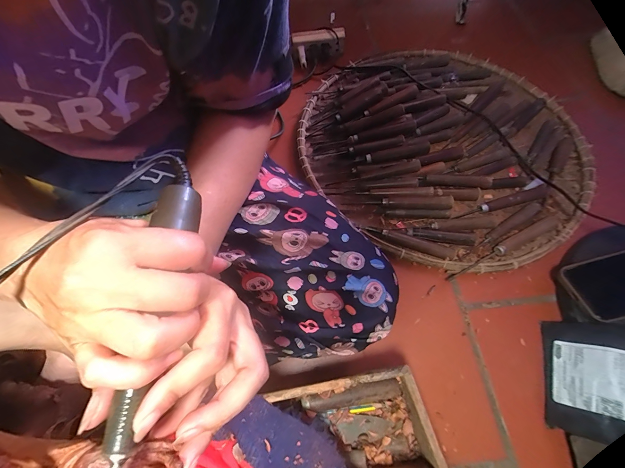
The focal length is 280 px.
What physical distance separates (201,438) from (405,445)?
25.6 cm

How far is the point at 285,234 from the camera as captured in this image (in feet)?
0.96

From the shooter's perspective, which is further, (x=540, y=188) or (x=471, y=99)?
(x=471, y=99)

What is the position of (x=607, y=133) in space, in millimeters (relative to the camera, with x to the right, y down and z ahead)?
(620, -211, 583)

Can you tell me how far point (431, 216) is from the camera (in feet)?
1.52

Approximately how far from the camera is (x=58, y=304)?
0.13 m

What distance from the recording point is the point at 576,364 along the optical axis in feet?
1.09

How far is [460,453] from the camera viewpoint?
1.093 feet

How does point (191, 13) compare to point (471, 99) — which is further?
point (471, 99)

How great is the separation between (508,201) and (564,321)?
0.633 feet

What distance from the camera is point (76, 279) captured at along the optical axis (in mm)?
128

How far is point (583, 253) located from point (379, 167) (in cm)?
32.2

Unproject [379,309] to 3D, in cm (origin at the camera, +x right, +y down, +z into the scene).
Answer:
(7.0, 7.9, 29.1)

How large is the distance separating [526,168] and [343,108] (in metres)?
0.35

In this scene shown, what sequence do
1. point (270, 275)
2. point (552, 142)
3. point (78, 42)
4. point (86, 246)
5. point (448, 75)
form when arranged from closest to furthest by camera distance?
point (86, 246), point (78, 42), point (270, 275), point (552, 142), point (448, 75)

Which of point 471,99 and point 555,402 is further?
point 471,99

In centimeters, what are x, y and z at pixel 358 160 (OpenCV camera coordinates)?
(8.4, -13.3, 50.4)

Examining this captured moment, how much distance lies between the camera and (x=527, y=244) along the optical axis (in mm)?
426

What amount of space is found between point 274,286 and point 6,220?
202 millimetres

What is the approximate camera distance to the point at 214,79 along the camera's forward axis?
0.23m

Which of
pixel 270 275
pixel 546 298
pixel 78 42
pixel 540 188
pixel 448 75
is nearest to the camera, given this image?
pixel 78 42

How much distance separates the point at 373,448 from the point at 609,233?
1.448 ft

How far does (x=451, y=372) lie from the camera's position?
14.43 inches
